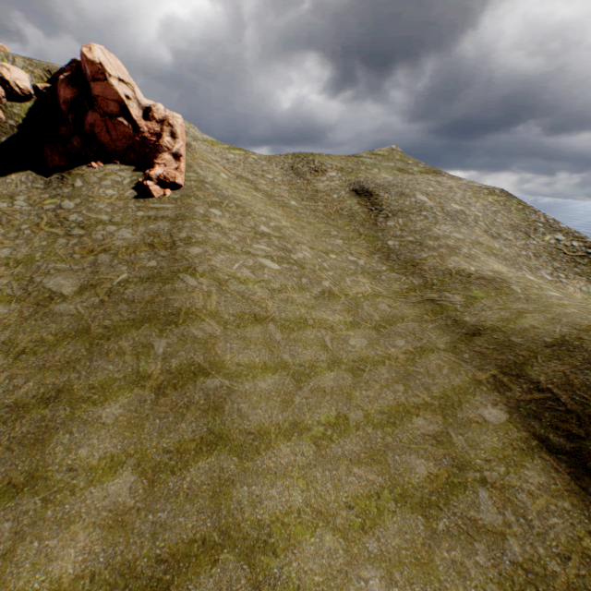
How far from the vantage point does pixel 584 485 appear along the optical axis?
34.6 feet

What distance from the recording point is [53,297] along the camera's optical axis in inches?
610

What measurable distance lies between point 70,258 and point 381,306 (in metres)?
19.7

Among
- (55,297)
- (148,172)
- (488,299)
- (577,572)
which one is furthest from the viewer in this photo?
(148,172)

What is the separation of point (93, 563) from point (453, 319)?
20.1 metres

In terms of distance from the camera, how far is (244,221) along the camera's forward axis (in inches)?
928

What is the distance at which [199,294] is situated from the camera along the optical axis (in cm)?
1612

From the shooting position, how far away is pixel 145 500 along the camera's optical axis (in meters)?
9.66

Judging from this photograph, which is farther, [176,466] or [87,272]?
[87,272]

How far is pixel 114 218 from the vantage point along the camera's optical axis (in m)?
20.5

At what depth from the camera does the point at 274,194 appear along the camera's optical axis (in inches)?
1357

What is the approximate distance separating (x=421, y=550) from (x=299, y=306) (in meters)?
12.2

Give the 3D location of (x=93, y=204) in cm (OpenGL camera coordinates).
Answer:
(-1451, 654, -2125)

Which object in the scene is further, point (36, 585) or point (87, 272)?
point (87, 272)

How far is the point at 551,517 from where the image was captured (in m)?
10.1

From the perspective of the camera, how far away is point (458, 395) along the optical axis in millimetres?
14023

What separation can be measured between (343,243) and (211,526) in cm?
2328

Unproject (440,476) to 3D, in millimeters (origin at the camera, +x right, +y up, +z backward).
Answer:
(5587, -6935, -11352)

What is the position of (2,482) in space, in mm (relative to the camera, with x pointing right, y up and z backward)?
(-9581, -6111, -9656)

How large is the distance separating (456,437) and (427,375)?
3236 mm

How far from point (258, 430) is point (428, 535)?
6.77 m

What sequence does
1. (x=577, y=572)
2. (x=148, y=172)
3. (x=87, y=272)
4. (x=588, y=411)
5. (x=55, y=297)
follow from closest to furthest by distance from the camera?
(x=577, y=572), (x=588, y=411), (x=55, y=297), (x=87, y=272), (x=148, y=172)

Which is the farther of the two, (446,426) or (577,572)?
(446,426)
